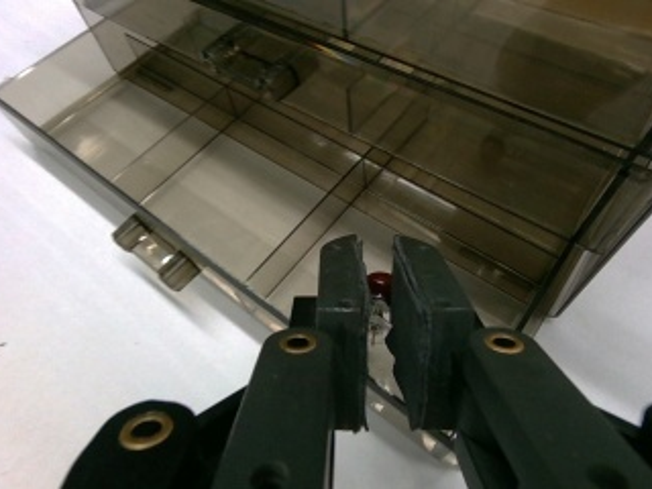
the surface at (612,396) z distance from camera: 129 millimeters
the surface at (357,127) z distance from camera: 136 millimeters
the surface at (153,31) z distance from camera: 174 millimeters
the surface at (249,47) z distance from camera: 140 millimeters
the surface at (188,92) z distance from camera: 215 millimeters
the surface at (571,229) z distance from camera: 111 millimeters
